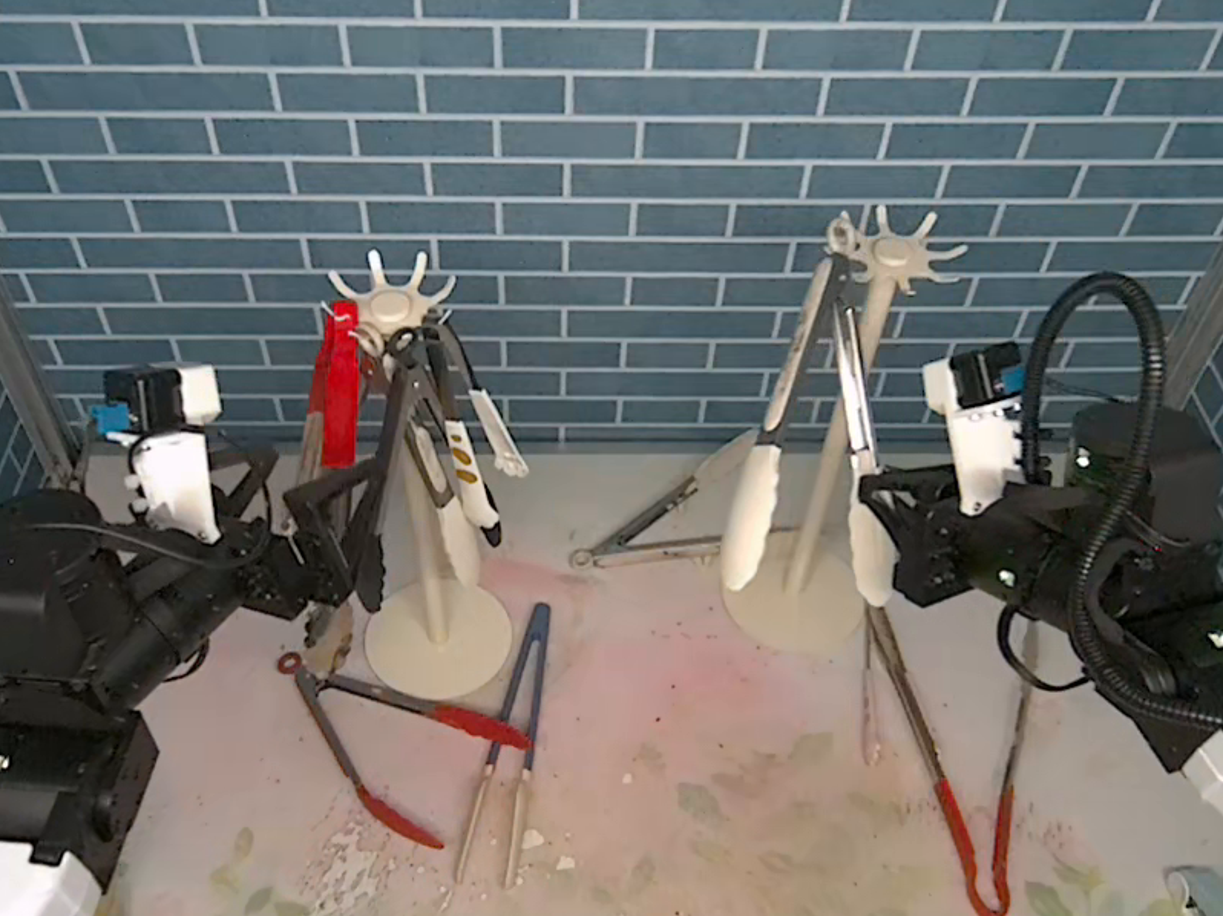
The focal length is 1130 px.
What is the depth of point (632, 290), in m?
1.11
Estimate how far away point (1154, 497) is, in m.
0.53
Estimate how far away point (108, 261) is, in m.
1.09
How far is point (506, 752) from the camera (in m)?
0.99
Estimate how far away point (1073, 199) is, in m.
1.04
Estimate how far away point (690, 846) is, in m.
0.95
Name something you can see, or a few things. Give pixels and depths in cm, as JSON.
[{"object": "blue wooden tip tongs", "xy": [540, 615], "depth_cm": 108.1}, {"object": "steel tongs red handles", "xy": [995, 909], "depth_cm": 90.2}, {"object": "red tip grey tongs", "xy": [481, 726], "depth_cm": 99.9}]
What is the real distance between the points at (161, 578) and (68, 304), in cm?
66.8
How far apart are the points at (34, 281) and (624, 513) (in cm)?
62.6
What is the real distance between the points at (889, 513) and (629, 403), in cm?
55.0
